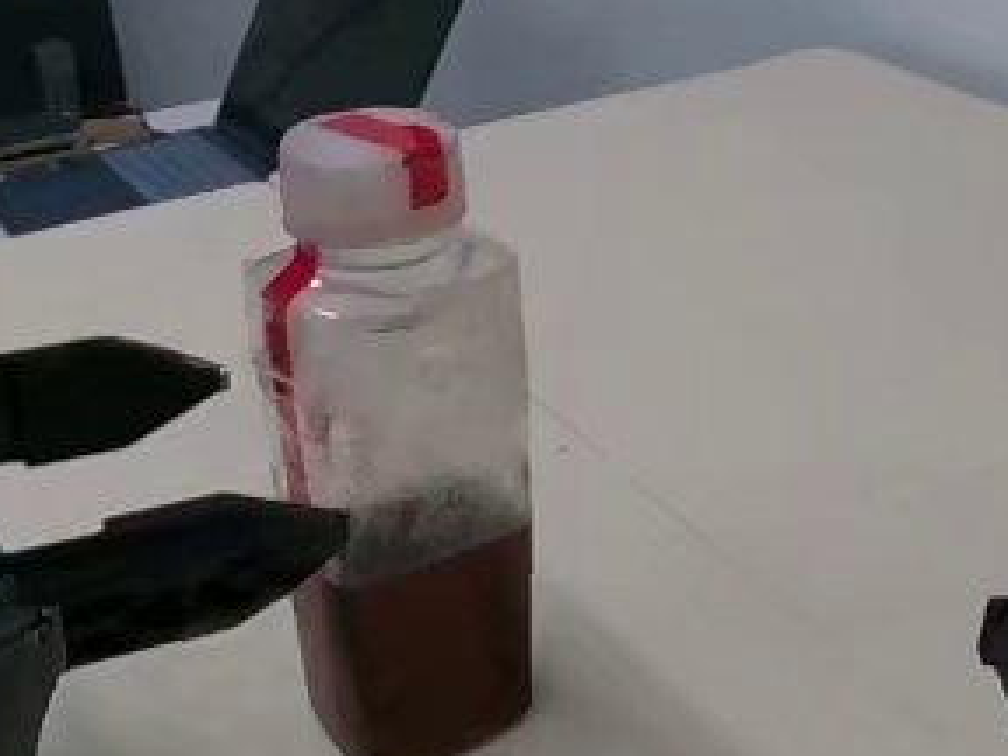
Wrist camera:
Regardless of apparent size in the photo, which is smaller, the bottle or the white cap seen at column 372, row 176? the white cap
When the bottle is moved to the white cap seen at column 372, row 176, is the motion up or down in the image? up
